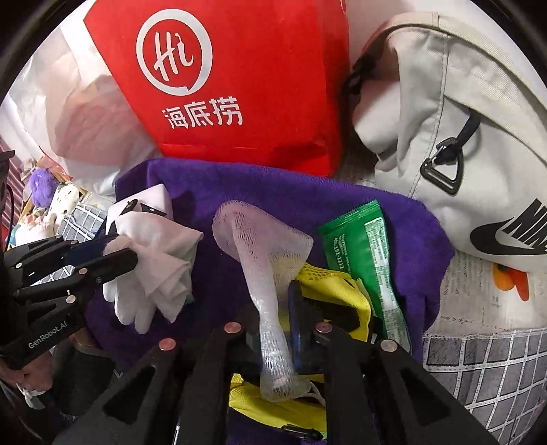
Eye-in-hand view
- Could you estimate how far the spot at 344,231 is from the camera, in inches?
= 6.2
- Which of the two, the spot at 149,285 or the spot at 205,323, is further from the camera?
= spot at 205,323
- I'm wondering how far the spot at 180,276 is from the spot at 205,323. (Unit: inches)
= 1.8
- Please give distance of the spot at 325,75 from the spot at 149,285. (Unit: inches)
= 7.3
- Between the spot at 406,249 and the spot at 325,75, which is at greater depth?
= spot at 406,249
- How much distance lies between the spot at 354,198 and the spot at 406,249, point to point, in inches?
= 2.2
- Is the separation between the spot at 180,276 and the camera under 10 in? Reply YES or NO.
= YES
- quick q: the spot at 354,198 under 3 in from the cam? Reply YES or NO.
= NO
